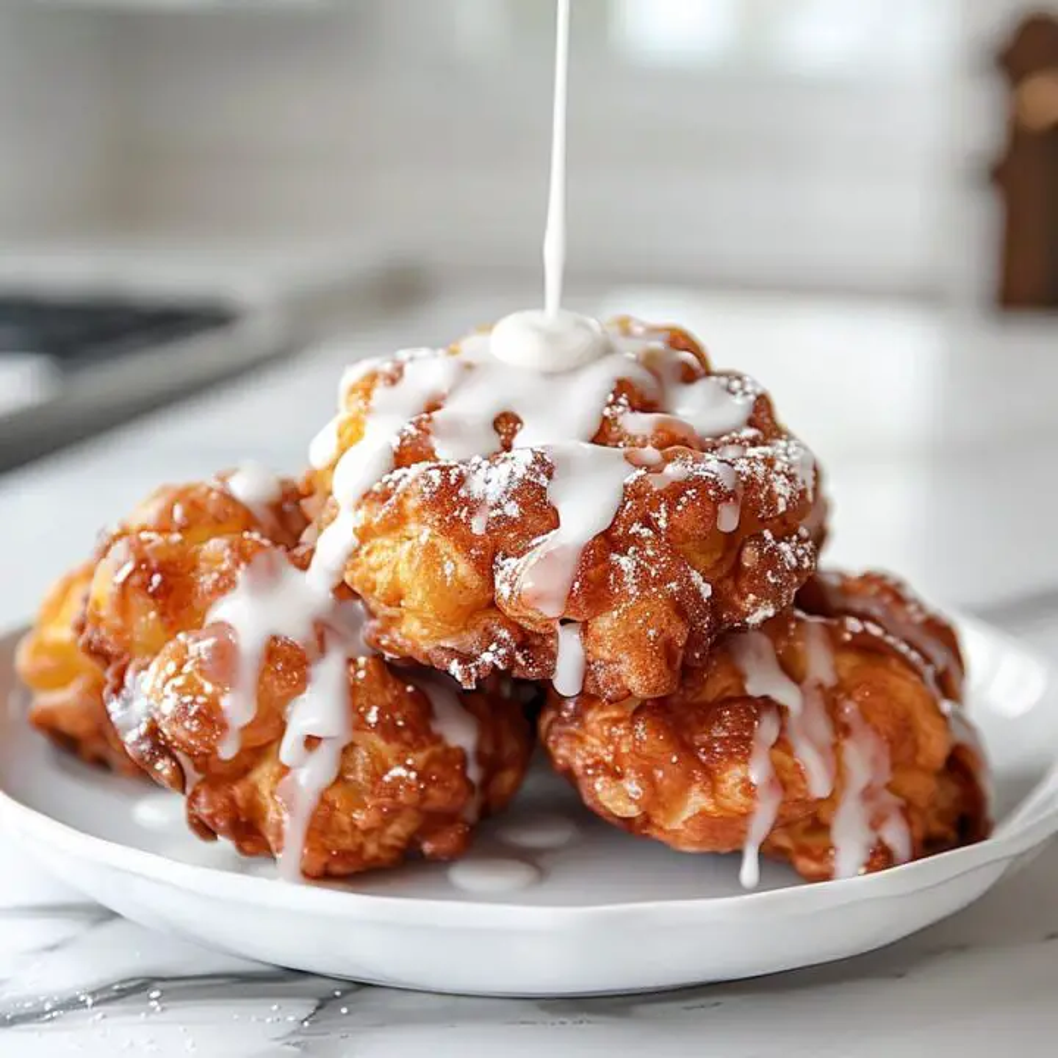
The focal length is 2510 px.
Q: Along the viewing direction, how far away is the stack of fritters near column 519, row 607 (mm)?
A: About 442 millimeters
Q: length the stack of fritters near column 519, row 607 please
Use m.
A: About 0.170 meters
